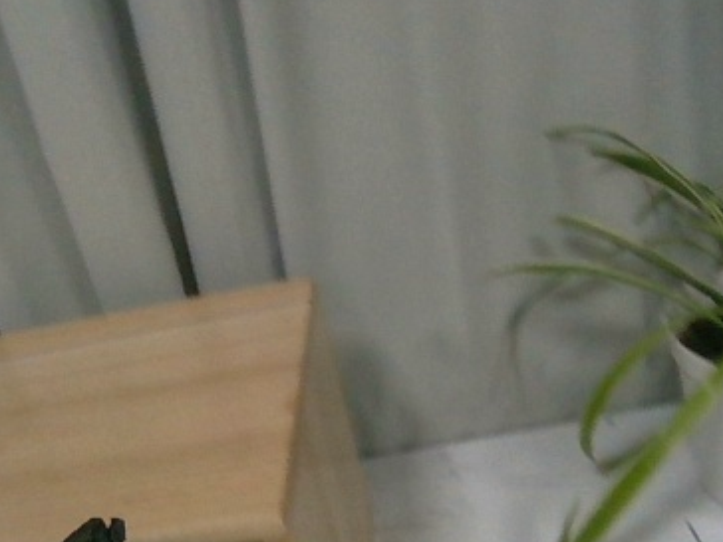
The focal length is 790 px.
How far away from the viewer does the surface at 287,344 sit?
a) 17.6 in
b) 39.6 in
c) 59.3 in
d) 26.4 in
a
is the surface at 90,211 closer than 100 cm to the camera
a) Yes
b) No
a
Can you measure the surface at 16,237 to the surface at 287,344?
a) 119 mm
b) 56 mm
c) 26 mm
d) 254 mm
d
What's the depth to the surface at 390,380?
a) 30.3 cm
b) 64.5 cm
b
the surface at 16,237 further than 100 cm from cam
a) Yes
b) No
b
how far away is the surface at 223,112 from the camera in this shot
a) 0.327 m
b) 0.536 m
b
